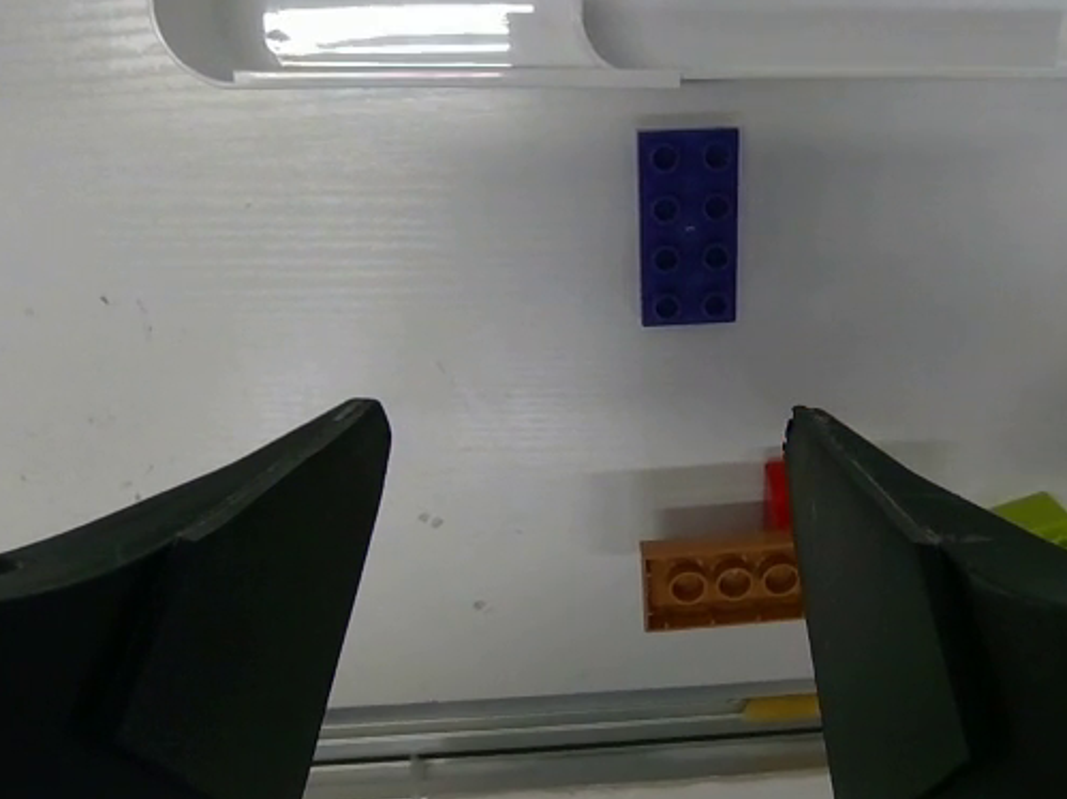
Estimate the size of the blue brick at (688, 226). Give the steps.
Actual size ≈ 6.2 cm
Endpoints: (688, 131), (688, 323)
Size in pixels = 323 - 131 = 192 px
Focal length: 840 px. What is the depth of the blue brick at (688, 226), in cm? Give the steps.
Distance from the camera = focal length × actual size / size in pixels = 840 × 6.2 / 192 = 27.1 cm
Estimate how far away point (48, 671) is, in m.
0.062
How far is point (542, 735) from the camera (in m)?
0.343
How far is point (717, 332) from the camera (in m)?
0.289
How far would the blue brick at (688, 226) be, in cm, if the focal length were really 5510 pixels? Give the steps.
Distance from the camera = focal length × actual size / size in pixels = 5510 × 6.2 / 192 = 177.9 cm
